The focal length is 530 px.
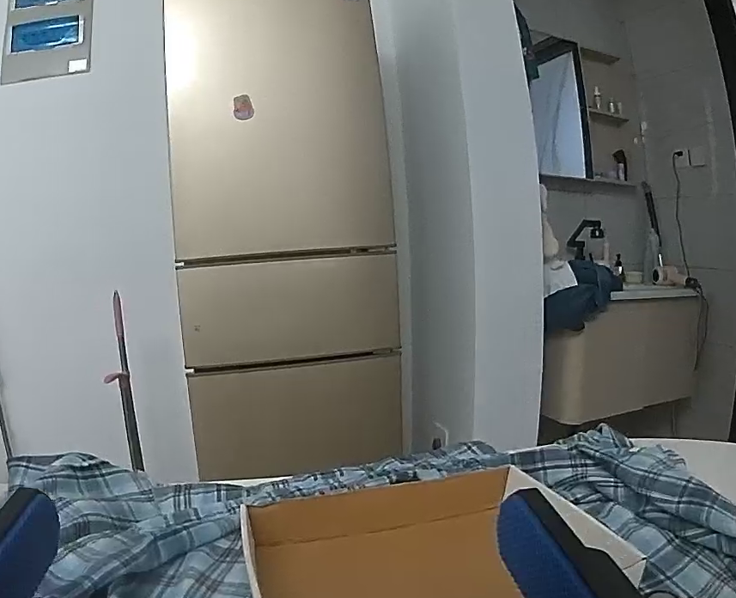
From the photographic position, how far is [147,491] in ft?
1.525

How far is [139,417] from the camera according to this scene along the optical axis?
5.188 ft

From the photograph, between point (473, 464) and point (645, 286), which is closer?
point (473, 464)

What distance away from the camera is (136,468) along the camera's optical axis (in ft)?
4.226

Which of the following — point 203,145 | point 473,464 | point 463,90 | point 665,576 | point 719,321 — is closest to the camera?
point 665,576

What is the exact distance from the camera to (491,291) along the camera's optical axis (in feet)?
4.780

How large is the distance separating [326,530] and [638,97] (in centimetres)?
244.5

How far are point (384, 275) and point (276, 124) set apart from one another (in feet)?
1.438

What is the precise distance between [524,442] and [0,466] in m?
1.754

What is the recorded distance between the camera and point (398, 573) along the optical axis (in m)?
0.346

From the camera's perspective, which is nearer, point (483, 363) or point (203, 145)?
point (203, 145)

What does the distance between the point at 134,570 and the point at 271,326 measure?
2.947 feet

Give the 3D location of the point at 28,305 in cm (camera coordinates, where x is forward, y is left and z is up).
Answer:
(144.8, 108.3, -0.5)

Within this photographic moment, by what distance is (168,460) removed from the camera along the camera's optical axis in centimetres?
162.1

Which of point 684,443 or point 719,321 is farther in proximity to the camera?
point 719,321

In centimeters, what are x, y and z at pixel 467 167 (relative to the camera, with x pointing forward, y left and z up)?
(142.8, -28.4, 36.4)

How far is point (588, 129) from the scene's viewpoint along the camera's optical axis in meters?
2.030

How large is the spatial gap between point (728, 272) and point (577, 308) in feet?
2.963

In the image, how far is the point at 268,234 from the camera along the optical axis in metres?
1.181

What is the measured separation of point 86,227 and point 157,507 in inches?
52.68

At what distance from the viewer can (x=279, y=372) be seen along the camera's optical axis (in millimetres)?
1210

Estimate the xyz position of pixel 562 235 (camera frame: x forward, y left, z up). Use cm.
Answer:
(200.9, -78.6, 25.7)

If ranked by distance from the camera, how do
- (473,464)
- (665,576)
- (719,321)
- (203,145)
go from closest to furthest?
1. (665,576)
2. (473,464)
3. (203,145)
4. (719,321)
